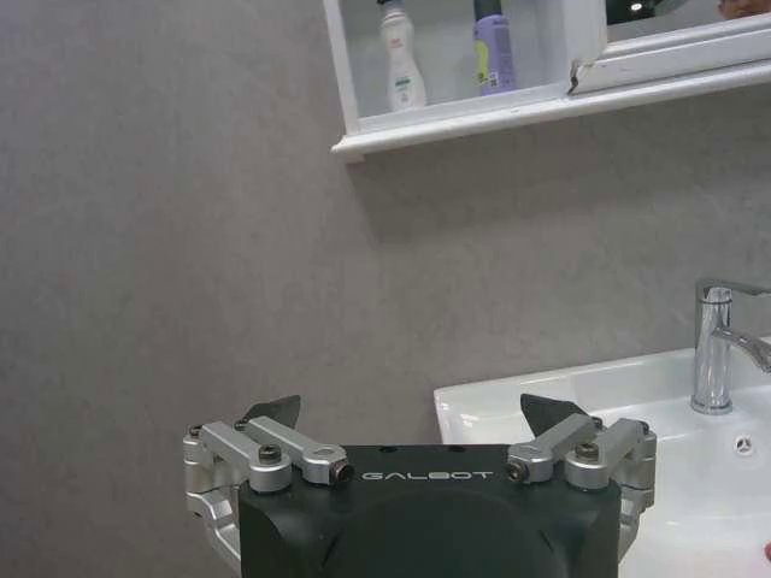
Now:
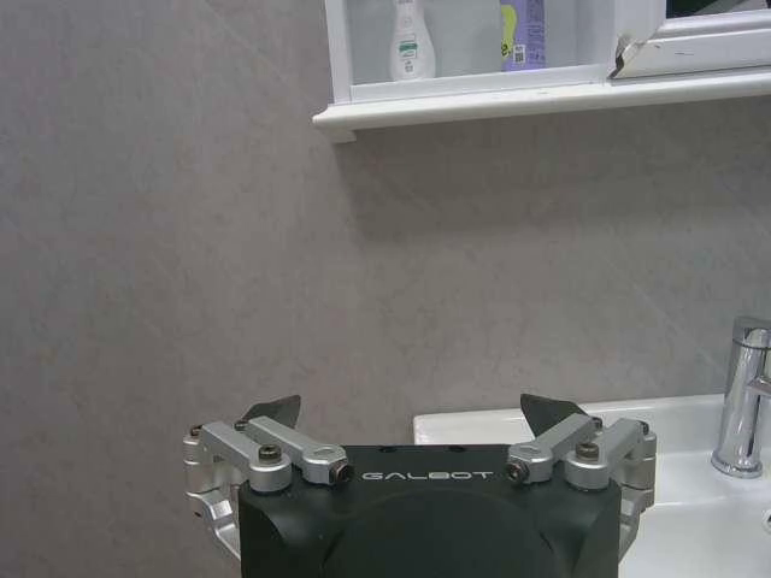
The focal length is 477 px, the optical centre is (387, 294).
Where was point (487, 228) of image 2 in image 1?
[479, 226]
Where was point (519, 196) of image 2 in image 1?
[507, 194]
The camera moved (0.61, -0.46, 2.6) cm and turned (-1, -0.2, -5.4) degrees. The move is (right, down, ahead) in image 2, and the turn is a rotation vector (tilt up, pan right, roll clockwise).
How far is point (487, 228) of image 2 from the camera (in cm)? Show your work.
Match in image 1: (479, 226)
Lens distortion: small
Corrected for the turn = (479, 226) rotated by (1, 0.2, 5.4) degrees = (487, 227)
Parallax in y = 227 − 228 = -1 px, too small to triangulate
Depth ≈ 64.8 cm
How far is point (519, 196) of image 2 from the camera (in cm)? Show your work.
Match in image 1: (507, 194)
Lens distortion: small
Corrected for the turn = (507, 194) rotated by (1, 0.2, 5.4) degrees = (519, 197)
Parallax in y = 197 − 196 = 1 px, too small to triangulate
Depth ≈ 63.6 cm
